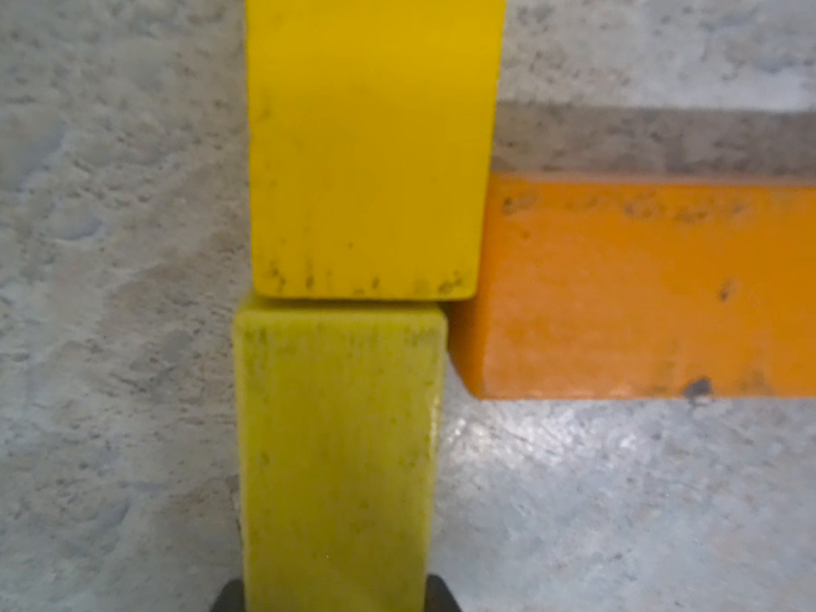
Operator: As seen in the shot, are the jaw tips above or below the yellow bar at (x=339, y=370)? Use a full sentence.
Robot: The jaw tips appear below the yellow bar at (x=339, y=370) in the shot.
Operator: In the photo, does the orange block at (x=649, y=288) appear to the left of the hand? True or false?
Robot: False.
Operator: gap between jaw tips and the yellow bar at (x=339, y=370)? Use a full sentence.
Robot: The distance separating the yellow bar at (x=339, y=370) from the fingertips is 0.052 m.
